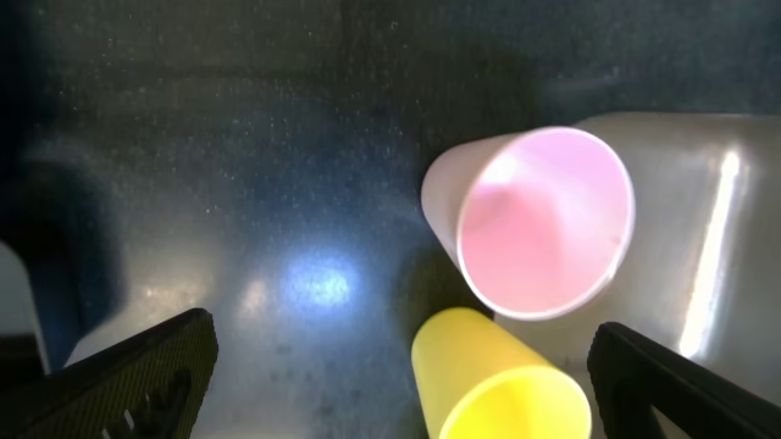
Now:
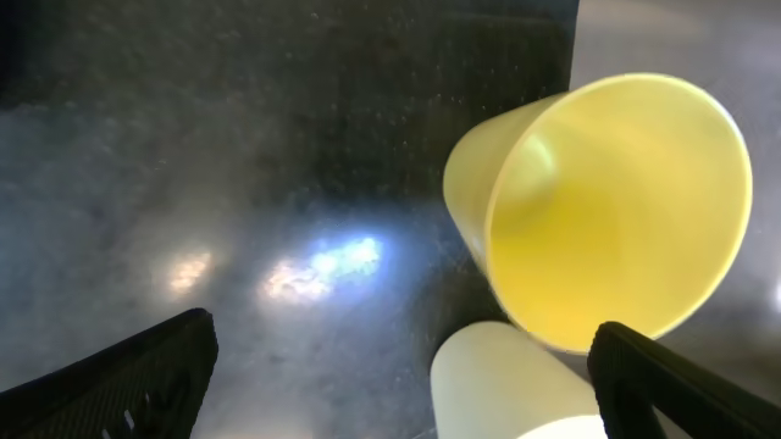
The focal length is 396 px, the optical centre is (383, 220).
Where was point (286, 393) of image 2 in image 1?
out of view
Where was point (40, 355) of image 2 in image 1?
out of view
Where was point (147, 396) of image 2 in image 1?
on the gripper
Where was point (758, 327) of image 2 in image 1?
hidden
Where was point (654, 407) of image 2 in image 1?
on the gripper
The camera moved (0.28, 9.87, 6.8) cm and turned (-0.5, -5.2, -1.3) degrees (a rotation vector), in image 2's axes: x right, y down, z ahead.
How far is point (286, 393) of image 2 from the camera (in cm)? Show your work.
In image 1: out of view, so can't triangulate
Depth by eye ≈ 19.6 cm
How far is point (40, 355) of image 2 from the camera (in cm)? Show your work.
In image 1: out of view, so can't triangulate
Depth by eye ≈ 17.3 cm
